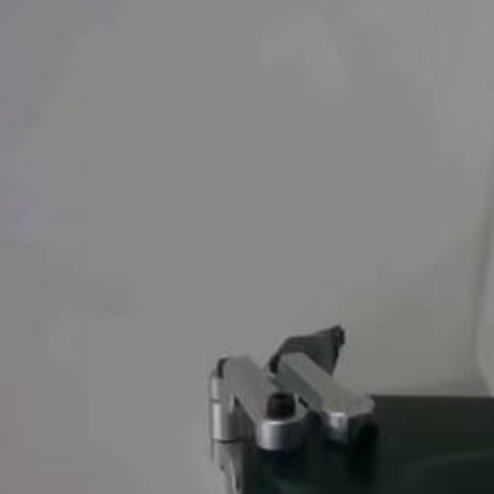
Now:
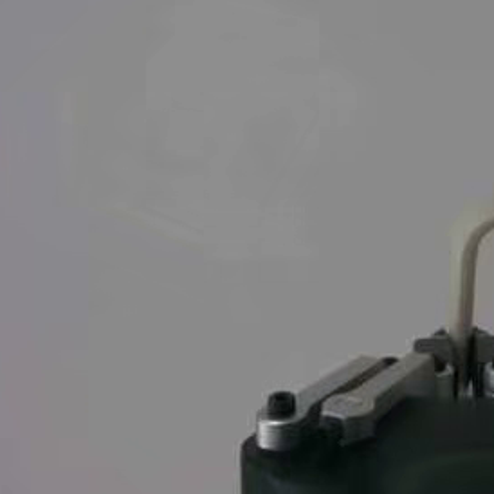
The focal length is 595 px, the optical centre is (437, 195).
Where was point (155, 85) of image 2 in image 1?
out of view
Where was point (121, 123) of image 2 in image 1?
out of view
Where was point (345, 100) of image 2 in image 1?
out of view
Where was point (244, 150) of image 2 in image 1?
out of view
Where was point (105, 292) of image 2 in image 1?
out of view
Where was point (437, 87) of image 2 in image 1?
out of view
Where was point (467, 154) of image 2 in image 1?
[79, 36]
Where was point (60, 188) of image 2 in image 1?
out of view
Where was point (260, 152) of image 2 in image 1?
out of view
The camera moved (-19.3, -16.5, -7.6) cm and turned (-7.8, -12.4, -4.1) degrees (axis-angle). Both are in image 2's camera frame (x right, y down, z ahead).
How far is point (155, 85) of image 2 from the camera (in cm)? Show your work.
In image 1: out of view, so can't triangulate
Depth by eye ~ 55.0 cm
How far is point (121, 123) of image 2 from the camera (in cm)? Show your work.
In image 1: out of view, so can't triangulate
Depth by eye ~ 56.4 cm
